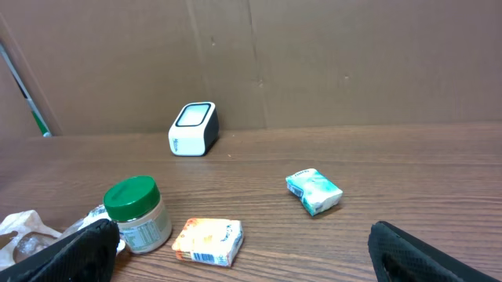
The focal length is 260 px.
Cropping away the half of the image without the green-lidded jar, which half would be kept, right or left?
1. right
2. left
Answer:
2.
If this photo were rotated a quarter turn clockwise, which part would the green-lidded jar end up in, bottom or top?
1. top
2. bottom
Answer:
1.
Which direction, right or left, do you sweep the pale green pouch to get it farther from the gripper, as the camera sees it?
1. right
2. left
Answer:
1.
